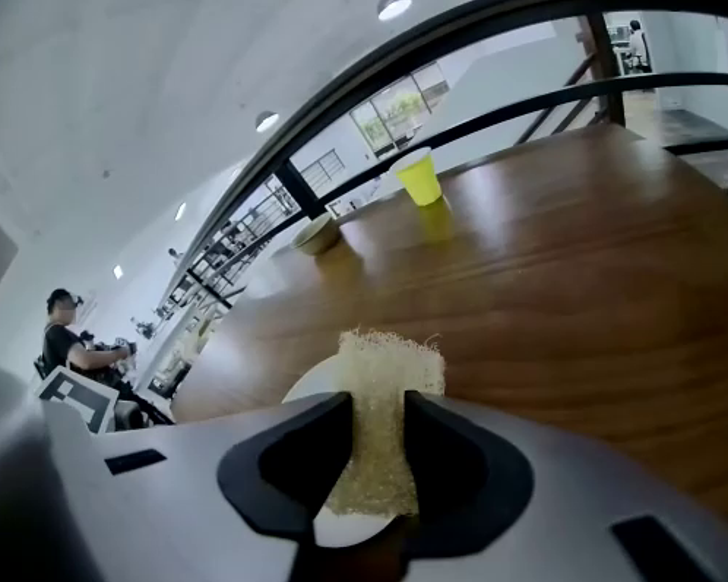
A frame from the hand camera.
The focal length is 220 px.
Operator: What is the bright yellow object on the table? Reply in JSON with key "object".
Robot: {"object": "cup"}
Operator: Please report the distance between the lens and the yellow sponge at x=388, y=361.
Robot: 4.5 in.
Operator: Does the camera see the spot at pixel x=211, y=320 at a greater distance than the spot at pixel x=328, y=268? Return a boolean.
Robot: True
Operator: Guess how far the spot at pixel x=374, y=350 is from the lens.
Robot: 4.6 in.
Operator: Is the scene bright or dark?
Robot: Bright, with indoor lighting
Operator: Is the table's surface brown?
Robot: Yes, the table has a brown wooden surface.
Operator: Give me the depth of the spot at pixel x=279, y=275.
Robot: 21.3 in.
